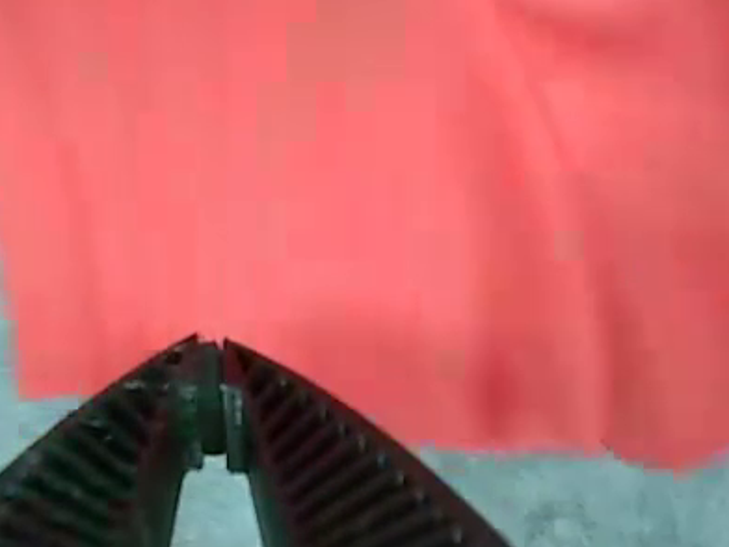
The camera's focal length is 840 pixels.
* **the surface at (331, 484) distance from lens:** 0.102 metres
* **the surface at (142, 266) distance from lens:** 0.157 metres
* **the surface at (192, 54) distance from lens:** 0.140 metres
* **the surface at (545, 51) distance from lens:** 0.147 metres
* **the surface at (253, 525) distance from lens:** 0.189 metres
